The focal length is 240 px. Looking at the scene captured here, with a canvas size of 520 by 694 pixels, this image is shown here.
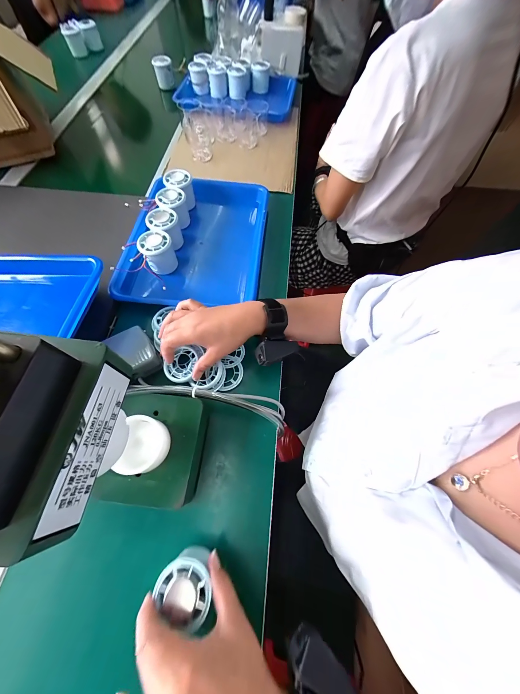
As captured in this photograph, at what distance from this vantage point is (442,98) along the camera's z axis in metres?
0.440

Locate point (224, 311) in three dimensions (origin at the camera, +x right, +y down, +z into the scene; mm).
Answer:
(-49, -50, 336)

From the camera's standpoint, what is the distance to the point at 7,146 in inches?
21.67

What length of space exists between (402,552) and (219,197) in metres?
0.673

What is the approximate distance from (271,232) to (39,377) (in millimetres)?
548

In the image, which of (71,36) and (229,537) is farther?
(71,36)

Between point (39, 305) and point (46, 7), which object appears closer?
point (39, 305)

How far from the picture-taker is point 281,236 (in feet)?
1.886

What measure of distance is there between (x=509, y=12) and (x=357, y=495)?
78.6 cm

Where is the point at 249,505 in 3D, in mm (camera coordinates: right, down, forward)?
(-13, 206, 314)

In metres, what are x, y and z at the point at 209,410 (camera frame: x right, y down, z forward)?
(-0.073, 0.093, 0.353)

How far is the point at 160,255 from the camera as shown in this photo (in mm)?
420

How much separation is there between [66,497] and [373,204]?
0.706 metres

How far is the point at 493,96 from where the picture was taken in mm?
482

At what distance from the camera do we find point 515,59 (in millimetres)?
446

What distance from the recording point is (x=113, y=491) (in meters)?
0.267

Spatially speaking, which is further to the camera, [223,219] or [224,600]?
[223,219]

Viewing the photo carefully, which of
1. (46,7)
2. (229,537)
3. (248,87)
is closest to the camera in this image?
(229,537)

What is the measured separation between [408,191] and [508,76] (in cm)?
24.0

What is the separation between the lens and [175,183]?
18.87 inches

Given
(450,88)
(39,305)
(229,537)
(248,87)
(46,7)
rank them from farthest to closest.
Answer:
(46,7) → (248,87) → (450,88) → (39,305) → (229,537)

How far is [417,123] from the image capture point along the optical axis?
1.449 ft

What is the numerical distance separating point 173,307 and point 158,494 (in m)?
0.274
